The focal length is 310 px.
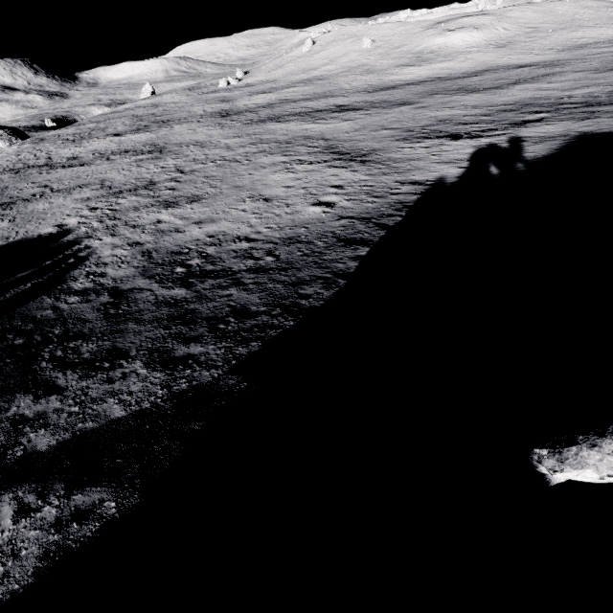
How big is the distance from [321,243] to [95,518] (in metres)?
12.3

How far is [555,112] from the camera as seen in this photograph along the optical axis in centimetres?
2786

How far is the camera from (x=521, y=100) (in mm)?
33656

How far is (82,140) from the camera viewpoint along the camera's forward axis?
55719 mm

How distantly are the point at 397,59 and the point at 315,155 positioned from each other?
6604 centimetres

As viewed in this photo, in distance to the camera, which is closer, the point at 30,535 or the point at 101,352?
the point at 30,535

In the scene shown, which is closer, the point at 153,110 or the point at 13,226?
the point at 13,226

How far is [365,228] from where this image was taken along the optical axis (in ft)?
49.8

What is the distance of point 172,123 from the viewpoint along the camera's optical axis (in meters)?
57.4

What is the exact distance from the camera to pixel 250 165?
28469 millimetres

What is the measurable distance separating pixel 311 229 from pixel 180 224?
366 inches

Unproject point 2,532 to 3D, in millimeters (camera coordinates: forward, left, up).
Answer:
(5684, 5639, -4183)

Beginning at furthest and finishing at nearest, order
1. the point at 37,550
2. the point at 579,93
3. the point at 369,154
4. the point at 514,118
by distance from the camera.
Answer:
1. the point at 579,93
2. the point at 514,118
3. the point at 369,154
4. the point at 37,550

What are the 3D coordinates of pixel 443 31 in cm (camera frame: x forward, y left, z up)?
(7450, -3341, 6693)

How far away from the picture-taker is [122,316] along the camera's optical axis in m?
12.4

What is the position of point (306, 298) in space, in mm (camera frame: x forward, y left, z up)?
(10664, -17, 283)

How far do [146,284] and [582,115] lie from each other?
117 feet

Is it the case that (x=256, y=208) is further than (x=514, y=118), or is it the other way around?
(x=514, y=118)

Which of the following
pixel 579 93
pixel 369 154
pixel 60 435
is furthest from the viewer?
pixel 579 93

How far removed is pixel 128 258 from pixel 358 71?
7893 centimetres

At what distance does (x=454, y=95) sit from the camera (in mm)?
40969

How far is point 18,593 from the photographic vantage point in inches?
183

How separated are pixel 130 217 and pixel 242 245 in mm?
11536
